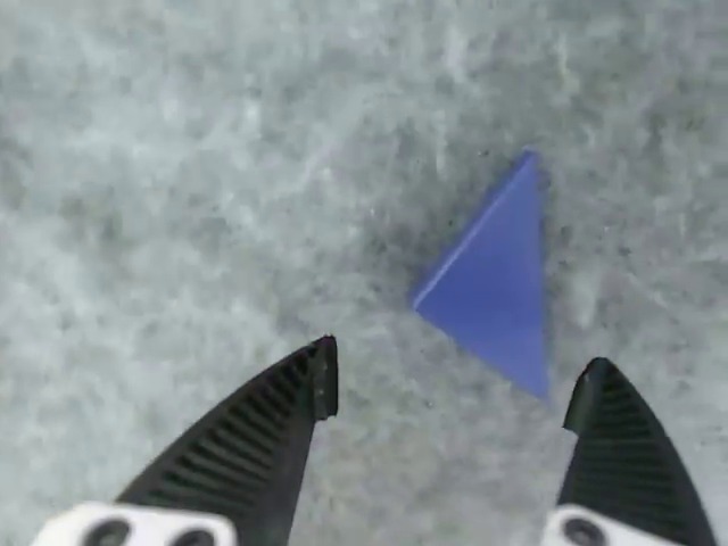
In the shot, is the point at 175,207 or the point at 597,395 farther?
the point at 175,207

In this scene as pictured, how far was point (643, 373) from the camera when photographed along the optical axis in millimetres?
149

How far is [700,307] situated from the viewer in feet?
0.47

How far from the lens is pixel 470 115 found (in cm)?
12.6

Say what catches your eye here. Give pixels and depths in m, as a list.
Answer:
- blue triangle [495,286]: 0.131 m

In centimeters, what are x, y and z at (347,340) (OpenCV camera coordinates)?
(-0.8, 1.9, 14.6)

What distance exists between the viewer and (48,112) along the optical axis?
0.416ft

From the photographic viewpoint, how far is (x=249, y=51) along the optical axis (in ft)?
0.40

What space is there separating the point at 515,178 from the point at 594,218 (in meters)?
0.03

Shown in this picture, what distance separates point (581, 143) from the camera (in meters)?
0.13

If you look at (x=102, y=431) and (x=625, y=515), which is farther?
(x=102, y=431)

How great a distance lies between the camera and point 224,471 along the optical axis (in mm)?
86

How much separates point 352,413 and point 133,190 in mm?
86

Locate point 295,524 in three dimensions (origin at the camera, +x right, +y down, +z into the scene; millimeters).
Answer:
(-25, 81, 165)

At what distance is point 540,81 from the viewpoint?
12.4cm

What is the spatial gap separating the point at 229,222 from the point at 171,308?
3.1 cm

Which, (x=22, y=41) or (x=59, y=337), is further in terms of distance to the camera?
(x=59, y=337)

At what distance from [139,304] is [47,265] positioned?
26 millimetres
